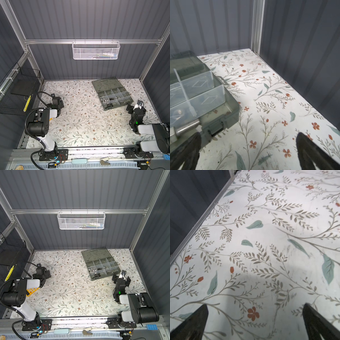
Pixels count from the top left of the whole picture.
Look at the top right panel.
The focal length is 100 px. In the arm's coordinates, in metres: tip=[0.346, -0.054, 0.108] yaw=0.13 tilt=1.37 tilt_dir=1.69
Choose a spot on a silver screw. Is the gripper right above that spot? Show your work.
Silver screw: pixel (185, 129)
Going straight down, the gripper lands at: (245, 166)
Error right in the image: about -0.115 m
Error up in the image: about 0.047 m
Image right, in the arm's axes = (cos(yaw), sin(yaw)) = (cos(0.13), sin(0.13)) = (0.992, 0.130)
Image up, in the arm's axes = (-sin(yaw), cos(yaw)) = (-0.130, 0.992)
Move = error right * image right + error up * image up = -0.115 * (0.992, 0.130) + 0.047 * (-0.130, 0.992) = (-0.120, 0.032) m
Target = tip + move = (0.346, -0.054) + (-0.120, 0.032) = (0.226, -0.022) m
Distance to move = sqrt((-0.120)^2 + 0.032^2) = 0.124 m
Lined up (within 0.02 m)? 0.124 >= 0.02, so no
